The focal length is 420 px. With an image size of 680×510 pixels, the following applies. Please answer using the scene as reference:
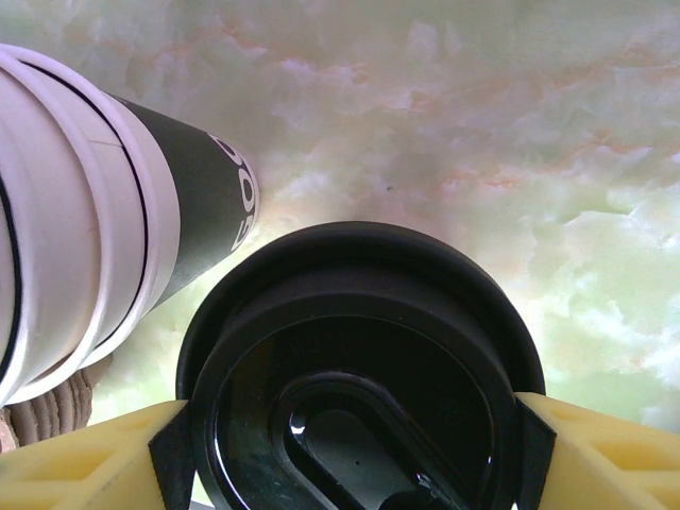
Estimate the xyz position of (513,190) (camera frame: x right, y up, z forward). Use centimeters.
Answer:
(7.8, 3.0, 18.8)

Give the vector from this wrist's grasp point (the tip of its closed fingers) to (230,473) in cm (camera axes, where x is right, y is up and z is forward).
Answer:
(-2.8, -1.4, 0.2)

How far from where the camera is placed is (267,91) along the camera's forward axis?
0.654ft

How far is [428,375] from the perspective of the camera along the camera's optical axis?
0.087 meters

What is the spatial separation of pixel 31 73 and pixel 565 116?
188 millimetres

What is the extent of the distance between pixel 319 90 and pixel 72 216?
0.140 m

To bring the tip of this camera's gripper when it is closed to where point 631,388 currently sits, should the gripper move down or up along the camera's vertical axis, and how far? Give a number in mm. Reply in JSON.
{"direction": "down", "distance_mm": 27}

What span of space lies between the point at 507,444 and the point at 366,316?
4.1cm

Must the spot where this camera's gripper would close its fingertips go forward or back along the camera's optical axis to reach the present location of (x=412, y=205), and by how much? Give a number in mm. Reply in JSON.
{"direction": "forward", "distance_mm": 105}

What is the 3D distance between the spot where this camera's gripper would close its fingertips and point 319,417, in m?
0.008

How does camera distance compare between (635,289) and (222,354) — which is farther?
(635,289)

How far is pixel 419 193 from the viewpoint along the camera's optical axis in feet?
0.643

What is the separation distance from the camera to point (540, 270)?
0.193 meters

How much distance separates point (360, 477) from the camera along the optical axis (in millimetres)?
92

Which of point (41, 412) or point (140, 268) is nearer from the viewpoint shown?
point (140, 268)

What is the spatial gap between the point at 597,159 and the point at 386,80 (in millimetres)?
100

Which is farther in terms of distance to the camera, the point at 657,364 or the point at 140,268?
the point at 657,364

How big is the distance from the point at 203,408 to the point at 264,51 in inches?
6.63

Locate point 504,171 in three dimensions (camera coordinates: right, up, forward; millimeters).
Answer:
(73, 38, 187)

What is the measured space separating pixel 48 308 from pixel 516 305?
0.607ft

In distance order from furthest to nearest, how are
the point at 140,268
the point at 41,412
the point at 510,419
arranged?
the point at 41,412 > the point at 140,268 > the point at 510,419

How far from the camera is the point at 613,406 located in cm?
19.9

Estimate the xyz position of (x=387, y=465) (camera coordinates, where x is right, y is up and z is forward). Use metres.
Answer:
(0.010, -0.046, 0.090)

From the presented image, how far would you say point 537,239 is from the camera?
0.625ft

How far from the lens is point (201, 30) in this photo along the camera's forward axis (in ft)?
0.653

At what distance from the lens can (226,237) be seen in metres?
0.169

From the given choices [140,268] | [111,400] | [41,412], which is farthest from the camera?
[111,400]
